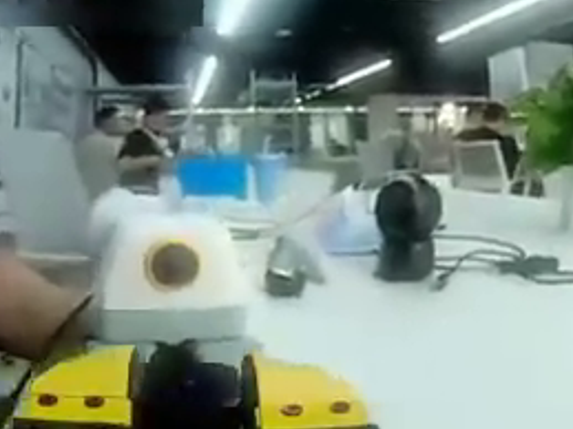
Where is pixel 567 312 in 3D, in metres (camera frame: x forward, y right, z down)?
(0.434, 0.303, 0.118)

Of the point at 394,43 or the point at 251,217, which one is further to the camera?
the point at 394,43

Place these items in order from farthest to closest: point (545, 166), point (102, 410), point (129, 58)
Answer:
point (129, 58)
point (545, 166)
point (102, 410)

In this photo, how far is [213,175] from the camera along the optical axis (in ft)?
4.915

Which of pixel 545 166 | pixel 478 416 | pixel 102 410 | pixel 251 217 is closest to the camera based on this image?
pixel 102 410

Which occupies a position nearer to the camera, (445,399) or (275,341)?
(445,399)

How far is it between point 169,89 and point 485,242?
489.1 cm

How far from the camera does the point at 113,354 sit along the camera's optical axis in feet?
0.338

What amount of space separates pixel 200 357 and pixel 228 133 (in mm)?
5295

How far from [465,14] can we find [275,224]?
434.6cm

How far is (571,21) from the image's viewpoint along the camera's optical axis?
3981 mm

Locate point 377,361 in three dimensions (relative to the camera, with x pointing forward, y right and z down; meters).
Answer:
(0.381, 0.079, 0.126)

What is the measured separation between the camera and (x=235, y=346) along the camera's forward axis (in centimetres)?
23.5

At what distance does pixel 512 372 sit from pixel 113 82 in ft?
17.699

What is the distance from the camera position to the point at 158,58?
5047 mm

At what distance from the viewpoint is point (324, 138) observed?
18.004ft

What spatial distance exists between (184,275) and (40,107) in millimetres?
3664

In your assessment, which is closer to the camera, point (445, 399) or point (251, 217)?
point (445, 399)

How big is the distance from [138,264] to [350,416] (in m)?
0.154

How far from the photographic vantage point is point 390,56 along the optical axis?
534.6 cm

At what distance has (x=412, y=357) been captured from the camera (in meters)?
0.385

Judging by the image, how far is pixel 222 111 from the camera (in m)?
5.321

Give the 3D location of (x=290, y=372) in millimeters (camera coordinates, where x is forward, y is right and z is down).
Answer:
(106, 2, 37)
